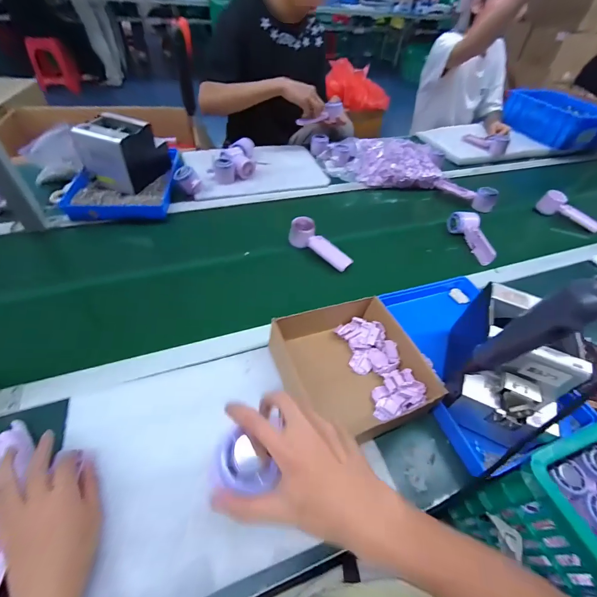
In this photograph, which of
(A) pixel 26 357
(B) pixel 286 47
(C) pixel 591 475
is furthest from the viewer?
(B) pixel 286 47

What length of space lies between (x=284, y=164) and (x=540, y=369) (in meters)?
0.787

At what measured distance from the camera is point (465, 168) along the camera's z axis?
108.4 centimetres

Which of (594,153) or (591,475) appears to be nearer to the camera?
(591,475)

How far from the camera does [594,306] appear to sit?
24.4 centimetres

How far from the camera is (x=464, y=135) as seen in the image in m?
1.121

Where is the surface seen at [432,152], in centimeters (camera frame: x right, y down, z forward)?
(44.2, -48.4, 99.6)

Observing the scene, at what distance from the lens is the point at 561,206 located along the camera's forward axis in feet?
2.879

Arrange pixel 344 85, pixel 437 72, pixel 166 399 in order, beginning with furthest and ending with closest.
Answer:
pixel 344 85 > pixel 437 72 > pixel 166 399

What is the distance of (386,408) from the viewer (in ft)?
1.540

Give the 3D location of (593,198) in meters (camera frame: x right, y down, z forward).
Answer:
(1.104, -0.374, 1.137)

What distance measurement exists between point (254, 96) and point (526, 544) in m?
1.200

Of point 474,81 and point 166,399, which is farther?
point 474,81

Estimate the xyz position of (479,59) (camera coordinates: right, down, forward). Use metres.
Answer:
(0.672, -0.887, 1.110)

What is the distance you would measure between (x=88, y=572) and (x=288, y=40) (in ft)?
4.429

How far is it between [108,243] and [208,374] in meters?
0.553

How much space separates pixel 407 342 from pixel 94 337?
79.1 cm

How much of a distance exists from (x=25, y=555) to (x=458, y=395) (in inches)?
20.12

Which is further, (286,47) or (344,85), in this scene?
(344,85)

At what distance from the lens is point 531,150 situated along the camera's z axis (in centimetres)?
111.8

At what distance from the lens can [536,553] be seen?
44.4 cm

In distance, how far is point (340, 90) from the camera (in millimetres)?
1438

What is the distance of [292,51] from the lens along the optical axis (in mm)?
1035
